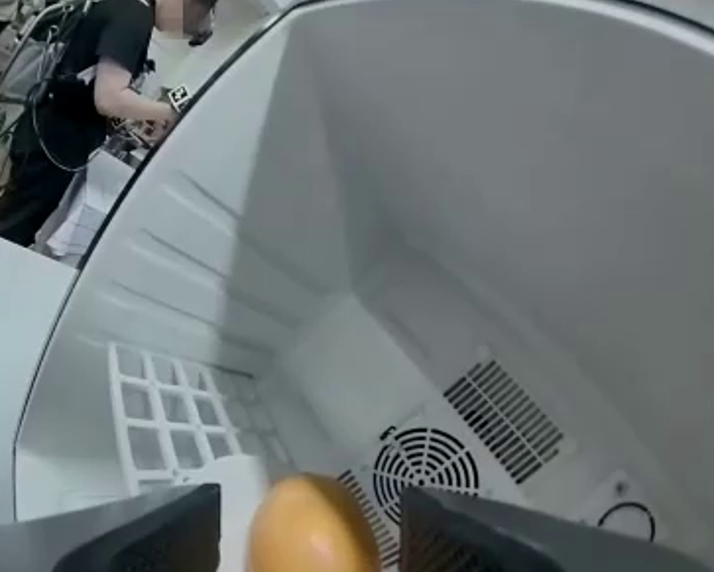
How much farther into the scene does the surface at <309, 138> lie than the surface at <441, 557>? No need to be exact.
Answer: About 118 millimeters.
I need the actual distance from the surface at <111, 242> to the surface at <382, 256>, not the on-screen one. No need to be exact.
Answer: About 212 millimeters.
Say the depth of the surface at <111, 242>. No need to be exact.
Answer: About 141 millimeters.
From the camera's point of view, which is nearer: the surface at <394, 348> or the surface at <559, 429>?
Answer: The surface at <559, 429>.
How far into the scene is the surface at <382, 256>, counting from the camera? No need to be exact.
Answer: About 274 millimeters.
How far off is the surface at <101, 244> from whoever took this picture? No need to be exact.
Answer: About 139 millimeters.
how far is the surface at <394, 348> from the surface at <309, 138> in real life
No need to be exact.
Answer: About 165 millimeters.
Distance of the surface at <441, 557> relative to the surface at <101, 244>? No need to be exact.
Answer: About 218 millimeters.
